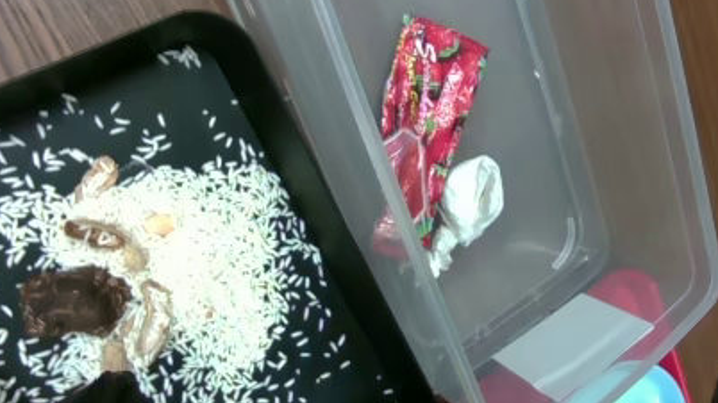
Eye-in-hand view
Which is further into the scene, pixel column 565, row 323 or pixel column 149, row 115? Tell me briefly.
Pixel column 565, row 323 lies farther out.
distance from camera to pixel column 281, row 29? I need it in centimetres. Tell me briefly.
27.4cm or so.
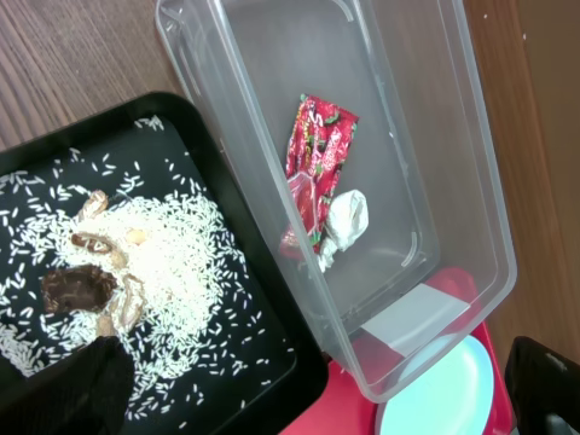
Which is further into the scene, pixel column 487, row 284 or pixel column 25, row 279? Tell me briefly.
Pixel column 487, row 284 lies farther out.
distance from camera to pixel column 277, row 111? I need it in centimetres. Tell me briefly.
32.9cm or so.
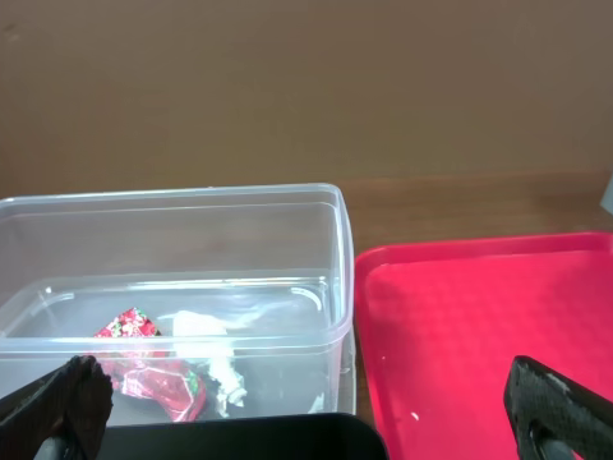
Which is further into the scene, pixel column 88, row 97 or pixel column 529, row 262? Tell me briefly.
Pixel column 88, row 97 lies farther out.
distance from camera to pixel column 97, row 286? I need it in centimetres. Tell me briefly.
41.8cm or so.
